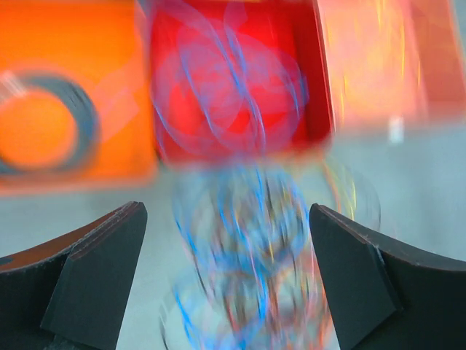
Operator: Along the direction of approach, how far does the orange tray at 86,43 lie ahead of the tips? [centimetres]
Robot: 24.8
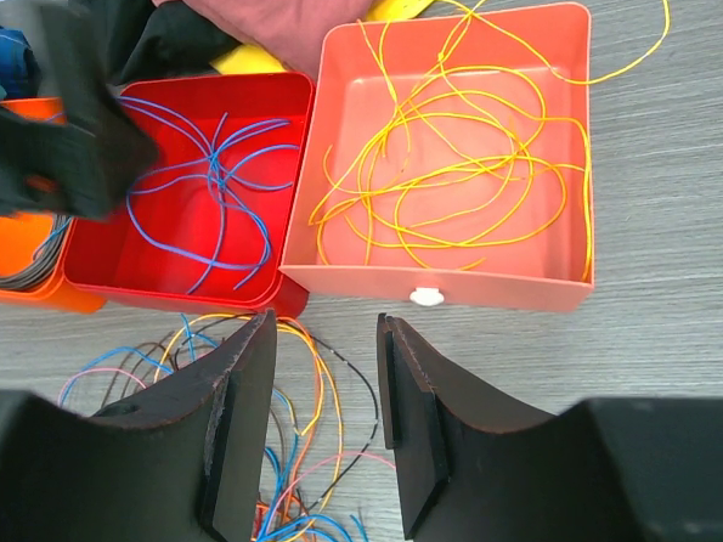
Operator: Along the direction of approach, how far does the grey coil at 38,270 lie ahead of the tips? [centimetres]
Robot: 19.2
